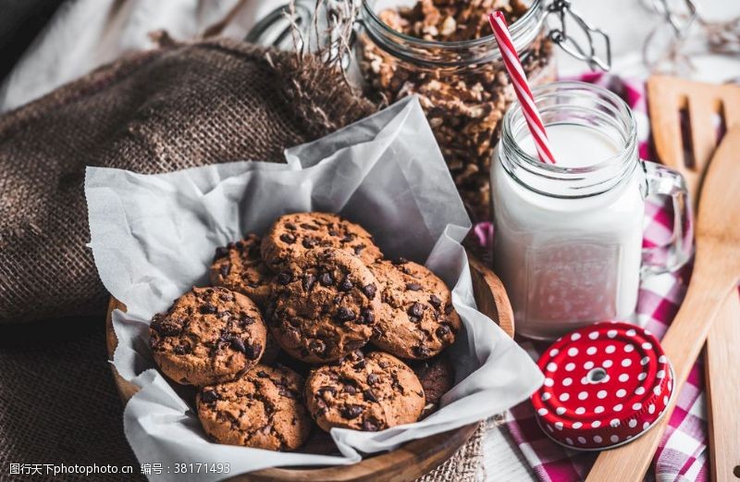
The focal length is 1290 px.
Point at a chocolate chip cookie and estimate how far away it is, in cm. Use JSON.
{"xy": [314, 237], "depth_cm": 68.4}
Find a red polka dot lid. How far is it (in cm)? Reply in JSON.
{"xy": [602, 385], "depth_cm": 67.8}
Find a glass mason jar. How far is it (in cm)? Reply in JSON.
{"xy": [578, 212], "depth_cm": 65.9}
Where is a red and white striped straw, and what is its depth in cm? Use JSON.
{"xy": [522, 86], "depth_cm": 65.7}
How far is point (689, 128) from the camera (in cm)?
81.2
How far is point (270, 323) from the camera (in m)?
0.649
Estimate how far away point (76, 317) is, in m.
0.746
